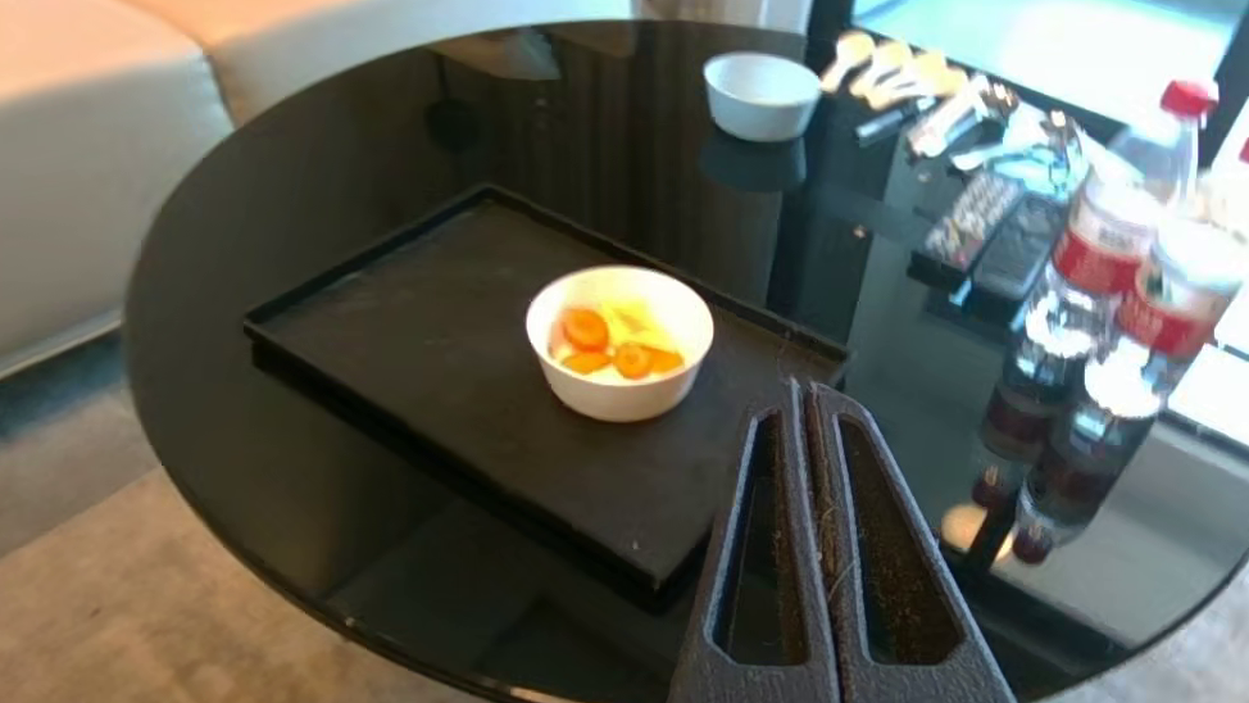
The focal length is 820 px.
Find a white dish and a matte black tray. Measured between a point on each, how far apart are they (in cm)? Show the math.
White dish: pixel (613, 398), depth ~ 50.9 cm
Matte black tray: pixel (396, 336), depth ~ 56.9 cm
Gap in the image plane ~ 16.7 cm
Depth gap = 56.9 - 50.9 = 6.0 cm
Total distance = sqrt(gap in the image plane**2 + depth gap**2) = sqrt(16.7**2 + 6.0**2) = 17.7 cm
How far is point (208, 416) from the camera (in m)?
0.509
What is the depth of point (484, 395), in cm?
53.8
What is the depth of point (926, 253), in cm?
69.7
